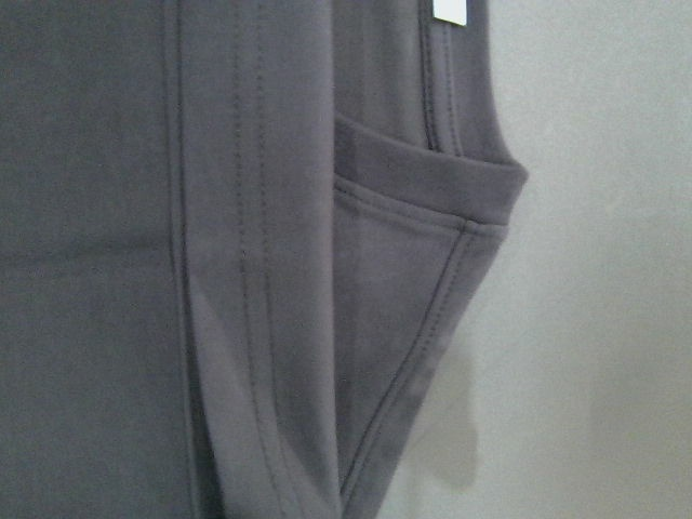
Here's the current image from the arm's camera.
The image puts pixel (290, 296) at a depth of 142 millimetres.
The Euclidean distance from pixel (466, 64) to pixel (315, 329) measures 92 millimetres.
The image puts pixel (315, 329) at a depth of 144 millimetres.
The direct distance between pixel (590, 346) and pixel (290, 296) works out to 108 millimetres.
